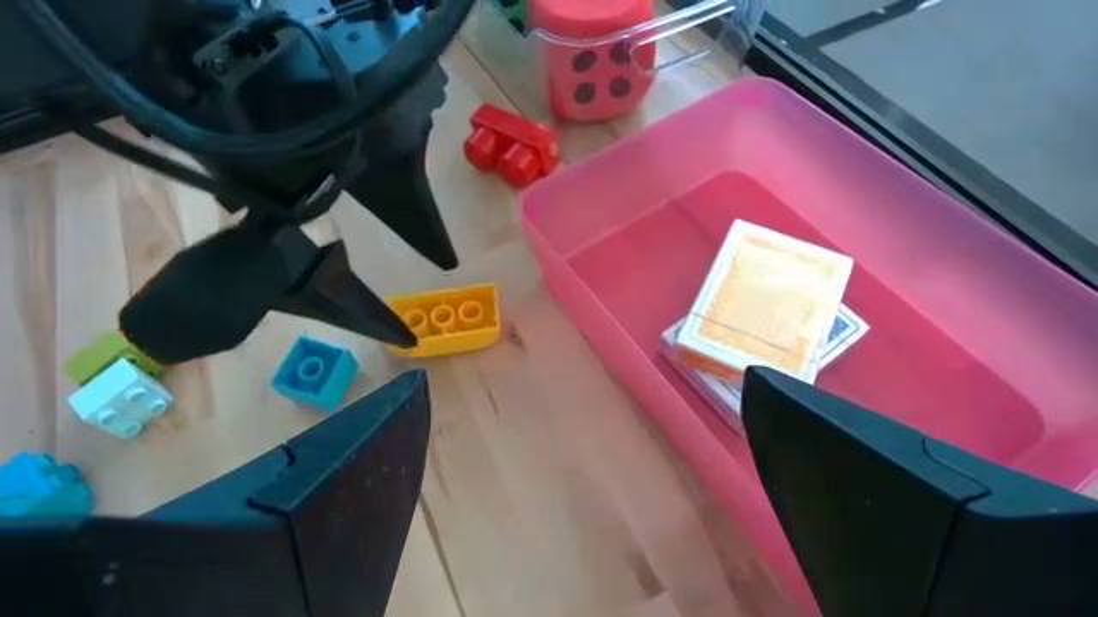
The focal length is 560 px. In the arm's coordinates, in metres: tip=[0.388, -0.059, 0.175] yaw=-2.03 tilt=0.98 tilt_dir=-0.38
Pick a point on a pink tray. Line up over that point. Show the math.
Pink tray: at (963, 309)
Where the gripper would land: (617, 572)
Offset right in the picture ≈ 0.202 m
Offset up in the picture ≈ 0.130 m
Picture right, in the arm's axes = (cos(yaw), sin(yaw)) = (cos(-2.03), sin(-2.03)) = (-0.443, -0.896)
Picture up, in the arm's axes = (-sin(yaw), cos(yaw)) = (0.896, -0.443)
Move = offset right × picture right + offset up × picture up = 0.202 × (-0.443, -0.896) + 0.130 × (0.896, -0.443) = (0.027, -0.239) m
Target = tip + move = (0.388, -0.059) + (0.027, -0.239) = (0.415, -0.298) m
Distance to move = √(0.027² + (-0.239)²) = 0.241 m
Already lined up (within 0.02 m)? 0.241 ≥ 0.02, so no
